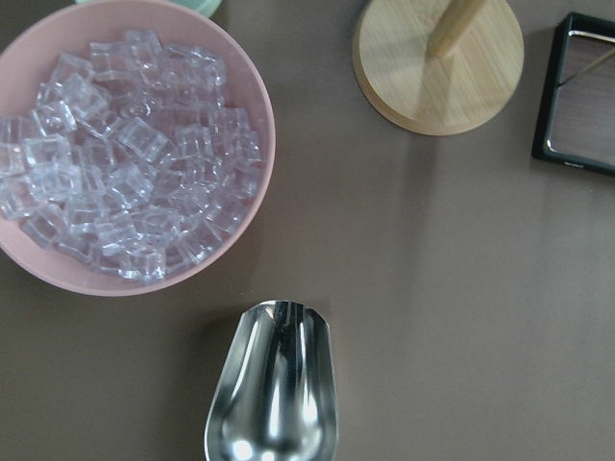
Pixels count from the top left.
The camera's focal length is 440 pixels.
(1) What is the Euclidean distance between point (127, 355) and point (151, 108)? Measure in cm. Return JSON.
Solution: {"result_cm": 20.1}
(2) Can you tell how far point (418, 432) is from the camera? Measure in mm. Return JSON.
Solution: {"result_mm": 365}
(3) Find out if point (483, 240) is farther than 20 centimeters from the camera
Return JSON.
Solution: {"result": true}
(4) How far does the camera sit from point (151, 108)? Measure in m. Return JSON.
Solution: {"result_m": 0.339}
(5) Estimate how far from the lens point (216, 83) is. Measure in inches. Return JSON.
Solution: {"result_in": 13.0}
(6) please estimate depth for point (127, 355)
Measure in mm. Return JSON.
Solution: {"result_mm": 367}
